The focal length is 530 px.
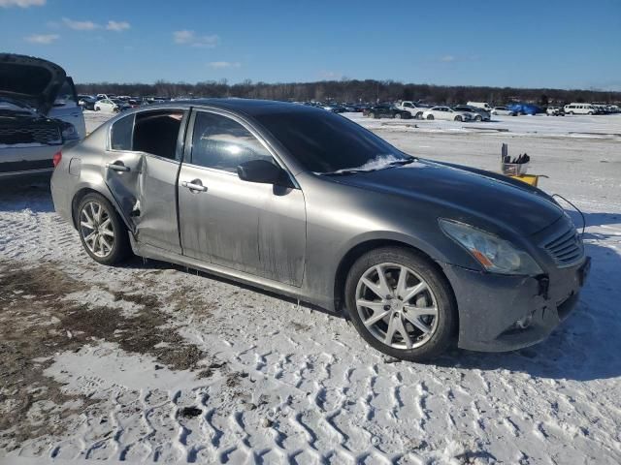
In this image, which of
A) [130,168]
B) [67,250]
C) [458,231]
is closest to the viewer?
[458,231]

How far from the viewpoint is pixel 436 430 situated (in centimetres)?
274

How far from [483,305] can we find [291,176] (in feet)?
5.17

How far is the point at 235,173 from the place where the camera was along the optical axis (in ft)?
13.2

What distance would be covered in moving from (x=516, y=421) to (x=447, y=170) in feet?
7.25

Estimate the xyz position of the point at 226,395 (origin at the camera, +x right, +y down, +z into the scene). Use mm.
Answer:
(-483, 942, 3039)

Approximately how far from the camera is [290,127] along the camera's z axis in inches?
167

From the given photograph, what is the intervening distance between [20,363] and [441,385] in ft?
8.66

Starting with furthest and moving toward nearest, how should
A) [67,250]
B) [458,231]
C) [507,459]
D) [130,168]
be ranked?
[67,250] → [130,168] → [458,231] → [507,459]

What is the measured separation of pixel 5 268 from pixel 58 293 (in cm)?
98

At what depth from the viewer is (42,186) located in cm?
934

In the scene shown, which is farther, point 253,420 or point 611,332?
point 611,332

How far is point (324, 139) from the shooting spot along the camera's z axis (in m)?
4.33

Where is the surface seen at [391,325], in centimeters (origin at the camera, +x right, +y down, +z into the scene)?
(52, 60, 341)

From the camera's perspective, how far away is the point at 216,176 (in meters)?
4.12

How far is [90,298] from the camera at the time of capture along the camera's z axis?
4426 millimetres

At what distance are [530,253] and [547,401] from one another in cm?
86

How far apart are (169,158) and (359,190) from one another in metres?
1.80

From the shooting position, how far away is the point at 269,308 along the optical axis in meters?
4.21

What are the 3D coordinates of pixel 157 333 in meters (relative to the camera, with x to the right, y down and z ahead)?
(-1.10, 0.73, 3.80)

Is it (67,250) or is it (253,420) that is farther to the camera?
(67,250)

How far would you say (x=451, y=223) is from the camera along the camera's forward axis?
3256mm
